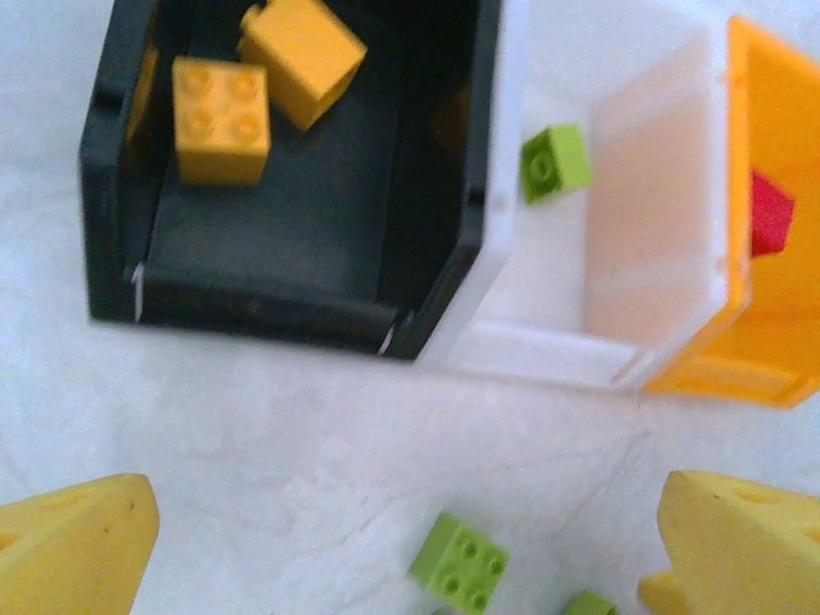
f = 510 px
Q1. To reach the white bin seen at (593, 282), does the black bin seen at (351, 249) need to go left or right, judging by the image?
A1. Right

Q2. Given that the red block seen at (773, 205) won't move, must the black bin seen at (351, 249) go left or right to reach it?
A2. Right

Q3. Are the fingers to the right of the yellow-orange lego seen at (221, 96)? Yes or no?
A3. Yes

